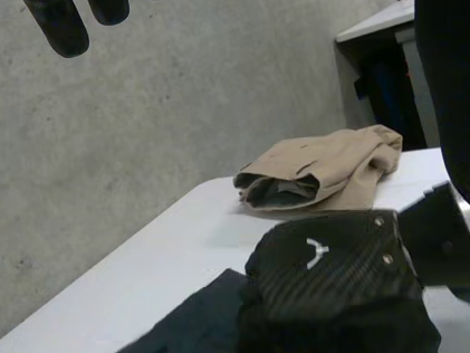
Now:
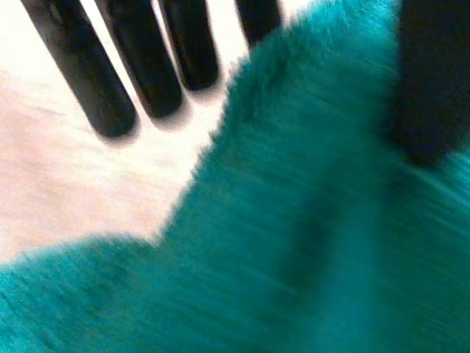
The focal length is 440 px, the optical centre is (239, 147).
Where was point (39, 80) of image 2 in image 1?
out of view
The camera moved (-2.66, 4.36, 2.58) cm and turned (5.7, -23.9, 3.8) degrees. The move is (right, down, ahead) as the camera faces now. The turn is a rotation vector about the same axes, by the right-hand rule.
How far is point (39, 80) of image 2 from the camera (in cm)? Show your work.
Match in image 1: out of view, so can't triangulate
Depth by eye ≈ 63.0 cm
